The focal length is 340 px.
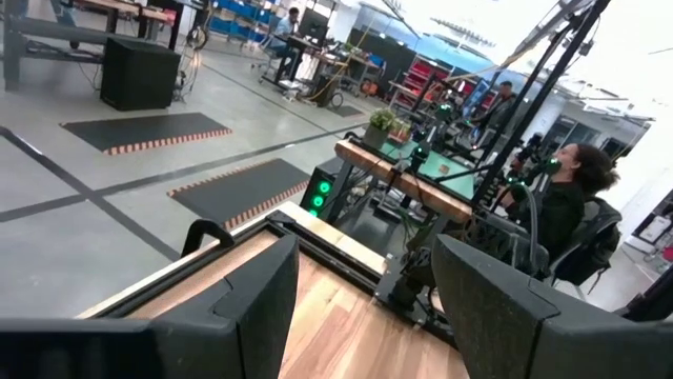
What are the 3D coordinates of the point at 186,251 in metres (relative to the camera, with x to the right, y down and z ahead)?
(-0.325, 0.125, 0.725)

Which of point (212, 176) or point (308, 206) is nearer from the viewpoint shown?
point (308, 206)

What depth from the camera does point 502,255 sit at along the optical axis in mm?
431

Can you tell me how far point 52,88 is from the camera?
2940 millimetres

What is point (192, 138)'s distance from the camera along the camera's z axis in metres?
3.21

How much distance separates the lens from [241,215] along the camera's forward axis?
7.961 ft

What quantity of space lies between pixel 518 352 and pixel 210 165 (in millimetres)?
3035

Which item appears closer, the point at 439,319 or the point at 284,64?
the point at 439,319

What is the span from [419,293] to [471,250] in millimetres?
708

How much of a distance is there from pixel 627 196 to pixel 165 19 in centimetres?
565.3

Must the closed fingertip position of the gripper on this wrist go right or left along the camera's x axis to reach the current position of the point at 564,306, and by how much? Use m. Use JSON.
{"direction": "right", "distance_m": 0.032}

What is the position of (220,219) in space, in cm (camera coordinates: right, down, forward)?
(-79.2, 18.2, 227.9)

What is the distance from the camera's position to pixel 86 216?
183.1 centimetres

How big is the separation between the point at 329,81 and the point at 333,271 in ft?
17.23

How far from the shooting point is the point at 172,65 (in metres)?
3.33

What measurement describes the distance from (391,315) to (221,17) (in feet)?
19.25

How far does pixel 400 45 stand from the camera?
5.28 metres

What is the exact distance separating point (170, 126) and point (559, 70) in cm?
311.2

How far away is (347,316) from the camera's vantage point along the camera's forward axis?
700 millimetres

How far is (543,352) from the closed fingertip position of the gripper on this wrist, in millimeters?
58

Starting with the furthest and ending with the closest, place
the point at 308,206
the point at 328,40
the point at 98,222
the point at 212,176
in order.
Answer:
the point at 328,40, the point at 212,176, the point at 308,206, the point at 98,222

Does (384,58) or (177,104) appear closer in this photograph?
(177,104)

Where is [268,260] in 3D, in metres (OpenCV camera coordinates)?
(-0.017, 0.017, 0.084)

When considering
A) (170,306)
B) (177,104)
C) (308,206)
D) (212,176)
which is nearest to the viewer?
(170,306)

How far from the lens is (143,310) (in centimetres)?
52.5

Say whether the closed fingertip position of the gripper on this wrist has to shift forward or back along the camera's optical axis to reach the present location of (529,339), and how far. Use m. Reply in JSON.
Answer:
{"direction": "back", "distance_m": 0.048}

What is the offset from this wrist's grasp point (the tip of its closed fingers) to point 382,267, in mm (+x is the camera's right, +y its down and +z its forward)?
(104, 179, 786)
